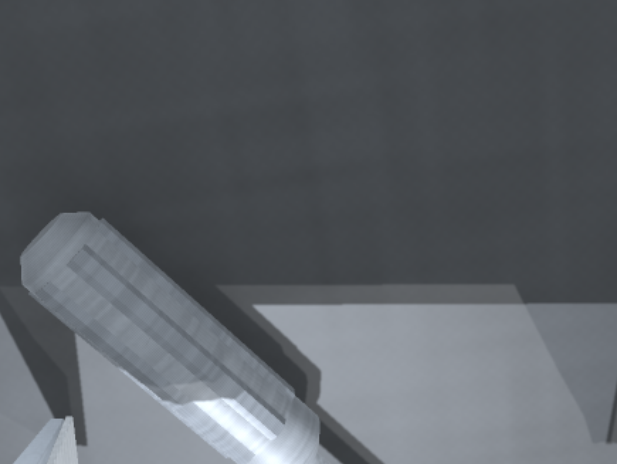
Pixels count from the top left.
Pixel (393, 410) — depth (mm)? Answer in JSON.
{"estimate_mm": 146}
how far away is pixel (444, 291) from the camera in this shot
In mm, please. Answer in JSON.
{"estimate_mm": 136}
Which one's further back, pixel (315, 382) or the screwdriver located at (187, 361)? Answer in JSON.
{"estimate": "pixel (315, 382)"}
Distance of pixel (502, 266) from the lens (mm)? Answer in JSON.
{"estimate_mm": 135}
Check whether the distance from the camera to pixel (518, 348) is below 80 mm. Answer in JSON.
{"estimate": false}
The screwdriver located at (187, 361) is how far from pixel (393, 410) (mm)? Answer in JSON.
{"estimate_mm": 43}
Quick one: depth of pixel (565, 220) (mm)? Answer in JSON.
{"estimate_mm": 132}
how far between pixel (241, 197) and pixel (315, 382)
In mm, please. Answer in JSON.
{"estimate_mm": 37}
